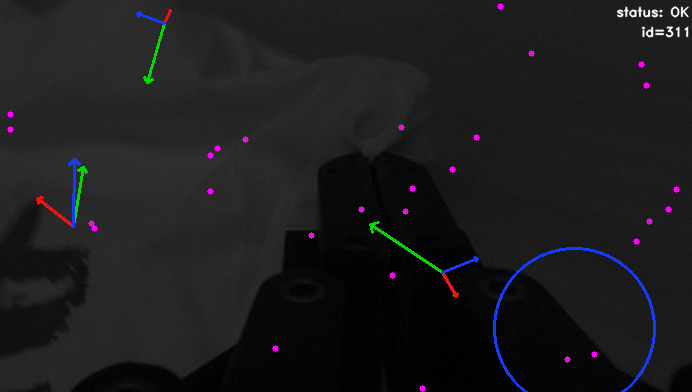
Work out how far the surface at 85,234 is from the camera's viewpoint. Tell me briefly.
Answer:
Estimated at 12.2 cm.
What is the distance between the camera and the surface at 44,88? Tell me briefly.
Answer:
The surface at 44,88 sits about 14.8 cm away.
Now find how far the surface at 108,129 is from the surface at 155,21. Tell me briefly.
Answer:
It's about 3.5 cm.
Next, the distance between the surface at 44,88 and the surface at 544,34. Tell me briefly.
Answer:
About 13.9 cm, straight-line.
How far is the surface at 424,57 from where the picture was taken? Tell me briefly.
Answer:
The surface at 424,57 sits about 15.2 cm away.
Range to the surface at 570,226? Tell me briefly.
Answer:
Estimated at 12.8 cm.
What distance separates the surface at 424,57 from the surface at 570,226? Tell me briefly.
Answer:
Estimated: 5.9 cm.
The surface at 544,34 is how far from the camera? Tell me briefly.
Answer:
Looks like 15.3 cm.
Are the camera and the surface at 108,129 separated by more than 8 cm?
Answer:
Yes.
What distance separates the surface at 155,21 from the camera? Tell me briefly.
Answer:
Approximately 15.3 cm.
